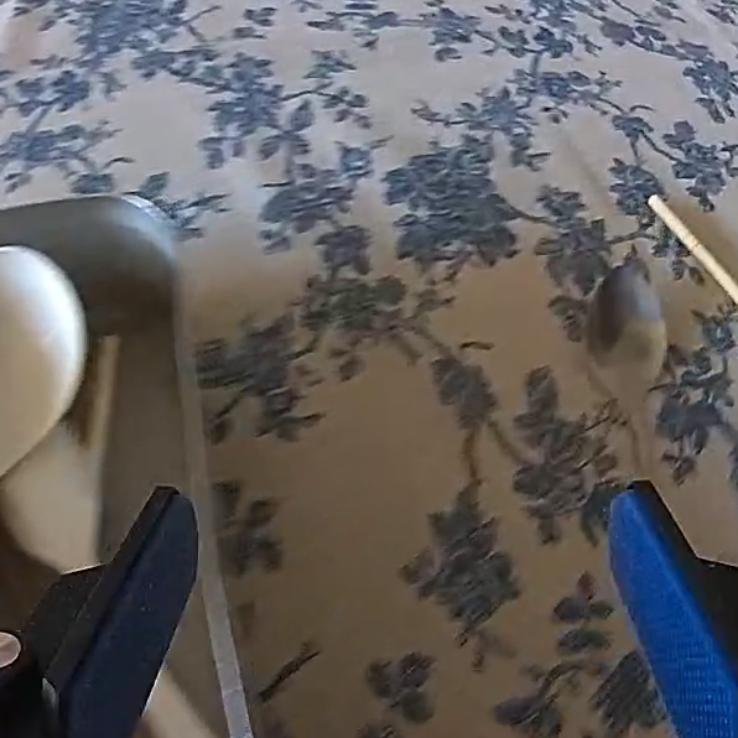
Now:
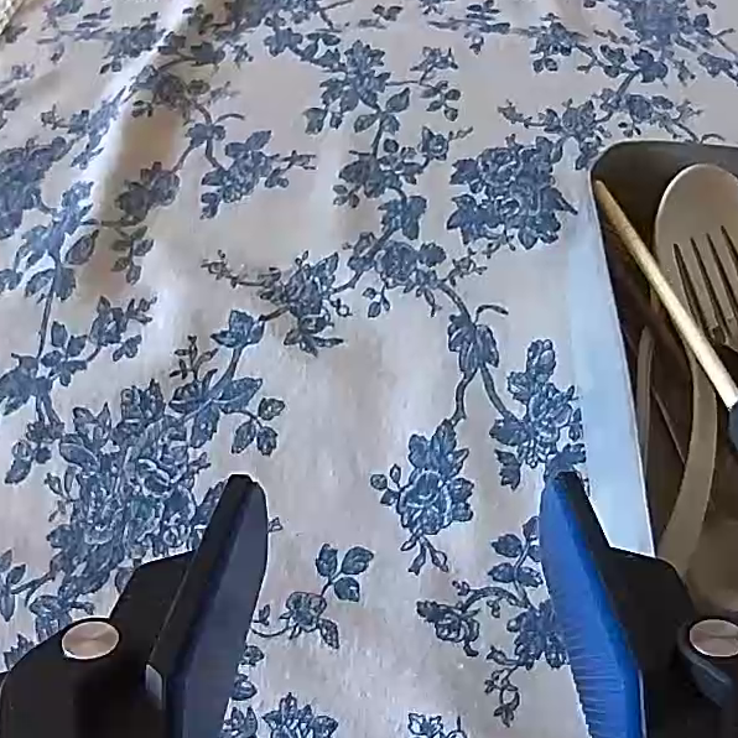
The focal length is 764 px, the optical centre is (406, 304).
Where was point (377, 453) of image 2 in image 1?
out of view
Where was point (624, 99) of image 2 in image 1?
[28, 141]
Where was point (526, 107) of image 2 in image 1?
out of view
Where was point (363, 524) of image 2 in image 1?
out of view
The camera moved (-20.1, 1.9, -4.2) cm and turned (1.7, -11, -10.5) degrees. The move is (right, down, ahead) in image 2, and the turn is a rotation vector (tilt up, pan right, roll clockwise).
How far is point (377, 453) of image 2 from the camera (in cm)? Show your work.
In image 1: out of view, so can't triangulate
Depth by eye ≈ 24.5 cm
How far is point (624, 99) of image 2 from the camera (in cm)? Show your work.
In image 1: (28, 141)
Lens distortion: too large to triangulate
Depth by eye ≈ 36.7 cm
